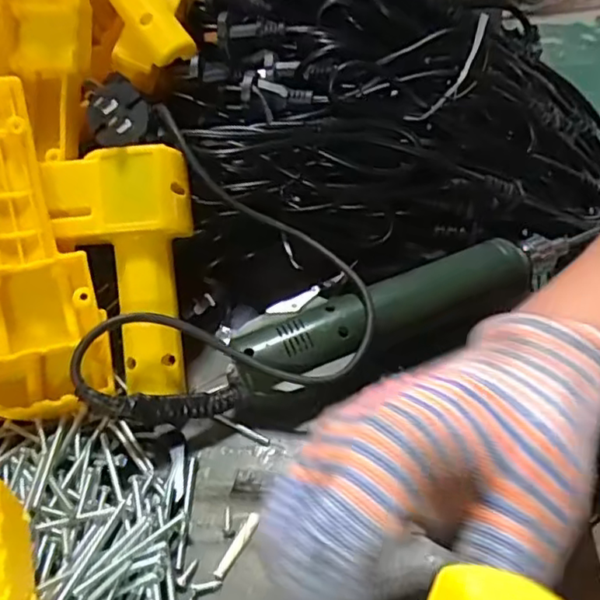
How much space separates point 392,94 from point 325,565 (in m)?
0.329

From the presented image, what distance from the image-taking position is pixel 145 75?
1.335 ft

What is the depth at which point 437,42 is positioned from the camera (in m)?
0.396

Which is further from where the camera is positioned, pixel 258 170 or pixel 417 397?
pixel 258 170

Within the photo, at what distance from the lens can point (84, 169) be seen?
0.324m

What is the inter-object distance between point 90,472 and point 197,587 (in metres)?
0.078

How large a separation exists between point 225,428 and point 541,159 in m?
0.285

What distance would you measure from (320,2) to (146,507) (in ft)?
1.119

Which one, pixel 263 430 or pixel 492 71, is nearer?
pixel 263 430

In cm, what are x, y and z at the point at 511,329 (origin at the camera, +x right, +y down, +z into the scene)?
(7.2, 1.0, 20.3)

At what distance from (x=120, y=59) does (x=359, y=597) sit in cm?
36.9

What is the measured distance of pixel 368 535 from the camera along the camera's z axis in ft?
0.477

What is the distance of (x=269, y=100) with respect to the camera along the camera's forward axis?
39.4 cm

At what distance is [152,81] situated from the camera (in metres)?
0.412

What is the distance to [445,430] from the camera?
15.7 centimetres

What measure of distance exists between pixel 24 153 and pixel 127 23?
0.402 feet

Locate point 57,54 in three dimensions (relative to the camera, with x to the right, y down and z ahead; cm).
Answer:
(-14.5, -14.7, 35.8)

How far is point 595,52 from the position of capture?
7.350ft

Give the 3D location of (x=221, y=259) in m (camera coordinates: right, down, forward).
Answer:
(-0.051, -0.026, 0.389)

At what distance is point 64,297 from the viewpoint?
32.0 centimetres

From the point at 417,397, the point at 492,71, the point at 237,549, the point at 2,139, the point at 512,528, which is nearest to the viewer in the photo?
the point at 512,528

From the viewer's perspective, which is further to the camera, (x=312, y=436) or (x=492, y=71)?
(x=492, y=71)

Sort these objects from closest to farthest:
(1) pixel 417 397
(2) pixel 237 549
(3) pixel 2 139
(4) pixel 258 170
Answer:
(1) pixel 417 397
(2) pixel 237 549
(3) pixel 2 139
(4) pixel 258 170
